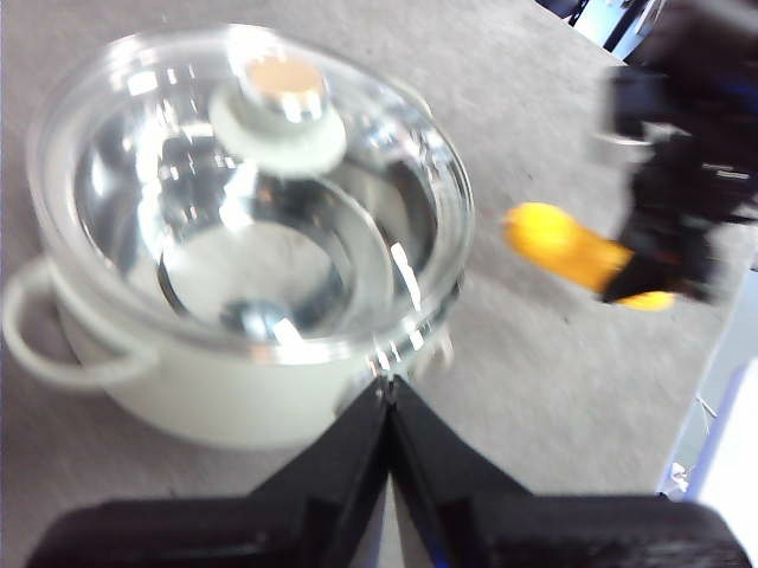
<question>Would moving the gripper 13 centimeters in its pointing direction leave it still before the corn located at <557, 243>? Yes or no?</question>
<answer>Yes.</answer>
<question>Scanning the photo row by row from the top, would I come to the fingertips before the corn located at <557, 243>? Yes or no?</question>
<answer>No.</answer>
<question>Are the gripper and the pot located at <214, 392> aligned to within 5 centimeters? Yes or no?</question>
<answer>No.</answer>
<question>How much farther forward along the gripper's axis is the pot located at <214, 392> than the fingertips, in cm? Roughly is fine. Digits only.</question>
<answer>12</answer>
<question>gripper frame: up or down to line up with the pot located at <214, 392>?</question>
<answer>down</answer>
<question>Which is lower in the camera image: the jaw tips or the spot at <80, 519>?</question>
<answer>The spot at <80, 519>.</answer>
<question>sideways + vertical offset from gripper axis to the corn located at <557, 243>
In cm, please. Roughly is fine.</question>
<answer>right: 12, down: 4</answer>
